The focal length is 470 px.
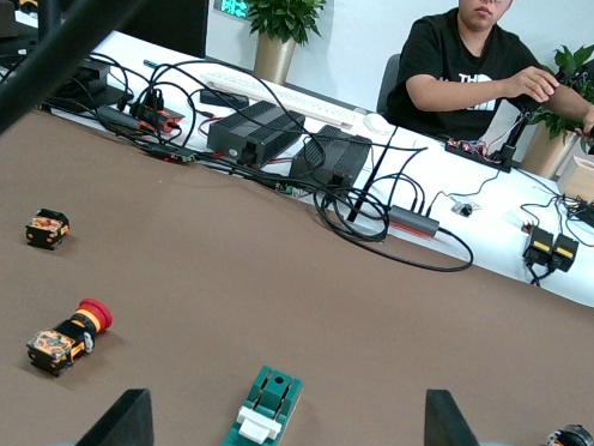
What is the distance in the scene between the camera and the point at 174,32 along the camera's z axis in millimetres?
943

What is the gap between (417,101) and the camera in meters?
1.382

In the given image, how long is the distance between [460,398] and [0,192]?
2.202ft

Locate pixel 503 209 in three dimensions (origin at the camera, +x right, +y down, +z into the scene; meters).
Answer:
(0.491, -0.033, 1.073)

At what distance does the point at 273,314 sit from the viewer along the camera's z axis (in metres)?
0.584

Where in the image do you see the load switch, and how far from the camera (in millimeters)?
(255, 429), 388 millimeters

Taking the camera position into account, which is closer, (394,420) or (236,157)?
(394,420)

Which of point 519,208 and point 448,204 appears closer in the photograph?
point 448,204

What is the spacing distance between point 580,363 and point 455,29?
1210 mm

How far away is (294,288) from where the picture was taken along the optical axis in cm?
63.8

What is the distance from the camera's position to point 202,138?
39.68 inches

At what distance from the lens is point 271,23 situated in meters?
3.575

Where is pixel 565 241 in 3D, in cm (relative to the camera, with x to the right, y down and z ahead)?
(56.0, 3.8, 92.8)

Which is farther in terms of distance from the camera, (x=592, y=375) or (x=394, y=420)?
(x=592, y=375)

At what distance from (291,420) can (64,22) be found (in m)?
0.436

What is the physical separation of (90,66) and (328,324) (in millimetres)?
807

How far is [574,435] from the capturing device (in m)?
0.468

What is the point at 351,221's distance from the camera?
2.733 ft
